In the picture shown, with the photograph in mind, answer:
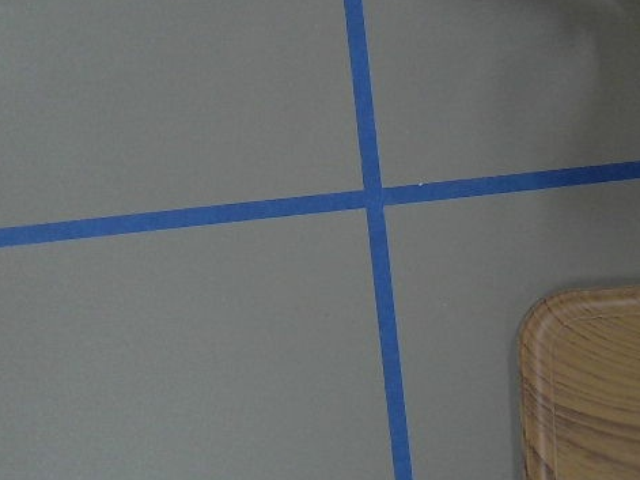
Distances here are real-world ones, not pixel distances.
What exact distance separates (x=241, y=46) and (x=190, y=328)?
0.155 meters

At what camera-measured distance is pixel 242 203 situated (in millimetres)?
347

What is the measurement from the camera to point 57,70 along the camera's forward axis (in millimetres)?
343

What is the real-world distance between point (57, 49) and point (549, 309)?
29.9cm

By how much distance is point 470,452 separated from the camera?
355 mm

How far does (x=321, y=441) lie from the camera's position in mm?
355

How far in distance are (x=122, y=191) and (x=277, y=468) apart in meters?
0.175

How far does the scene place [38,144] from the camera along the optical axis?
1.133 ft

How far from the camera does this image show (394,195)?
1.139ft

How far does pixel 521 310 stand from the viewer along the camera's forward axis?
350 millimetres

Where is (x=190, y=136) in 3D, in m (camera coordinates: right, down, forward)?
(-0.069, -0.056, 0.345)

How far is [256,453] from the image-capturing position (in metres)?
0.356

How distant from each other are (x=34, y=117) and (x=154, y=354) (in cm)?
14.1

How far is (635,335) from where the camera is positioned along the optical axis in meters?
0.336

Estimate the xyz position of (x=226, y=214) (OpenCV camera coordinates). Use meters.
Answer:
(-0.051, -0.014, 0.348)

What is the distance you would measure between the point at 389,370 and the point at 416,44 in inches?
7.14

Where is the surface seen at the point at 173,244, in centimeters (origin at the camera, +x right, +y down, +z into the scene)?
(-7.9, 0.2, 34.9)

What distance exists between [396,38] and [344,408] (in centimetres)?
20.7
